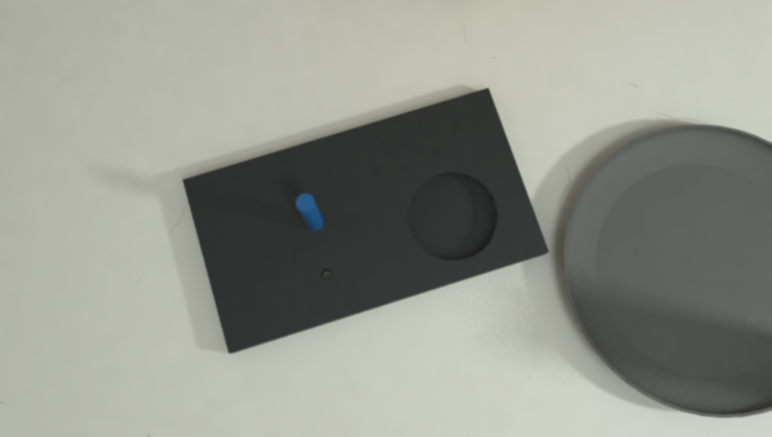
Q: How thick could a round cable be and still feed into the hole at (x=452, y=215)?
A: Around 4.4 cm.
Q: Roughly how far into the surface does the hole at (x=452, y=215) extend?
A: Around 0.7 cm.
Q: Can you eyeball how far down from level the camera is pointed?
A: Around 78 deg.
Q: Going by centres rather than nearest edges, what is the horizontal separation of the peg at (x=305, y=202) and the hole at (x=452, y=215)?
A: Around 6.6 cm.
